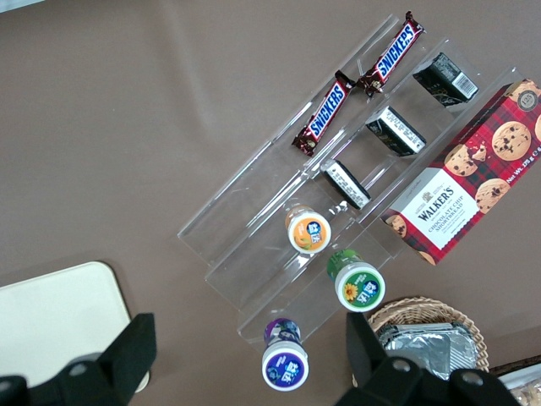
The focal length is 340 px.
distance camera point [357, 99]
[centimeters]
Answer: approximately 57.3 cm
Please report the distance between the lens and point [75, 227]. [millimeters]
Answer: approximately 576 mm
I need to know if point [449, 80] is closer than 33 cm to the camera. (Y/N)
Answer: N
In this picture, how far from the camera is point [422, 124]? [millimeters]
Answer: approximately 579 mm
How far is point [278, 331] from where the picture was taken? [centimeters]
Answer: approximately 44.4 cm
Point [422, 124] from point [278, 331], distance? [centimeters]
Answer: approximately 41.4 cm
